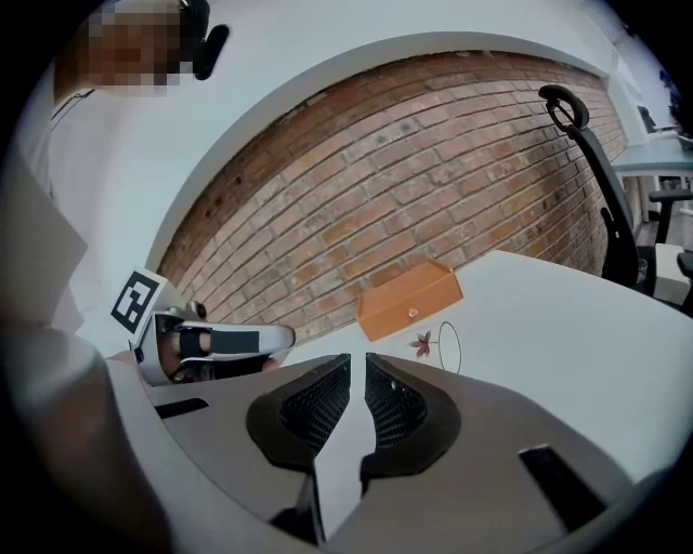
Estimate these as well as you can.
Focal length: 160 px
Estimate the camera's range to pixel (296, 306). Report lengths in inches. Roughly 21.4 in
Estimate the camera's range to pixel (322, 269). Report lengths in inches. Roughly 19.7 in
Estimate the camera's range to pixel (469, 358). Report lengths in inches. Roughly 8.0 in
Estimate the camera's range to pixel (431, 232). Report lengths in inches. Roughly 17.1 in
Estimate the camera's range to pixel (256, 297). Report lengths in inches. Roughly 21.8 in
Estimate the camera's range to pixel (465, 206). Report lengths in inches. Roughly 15.8 in
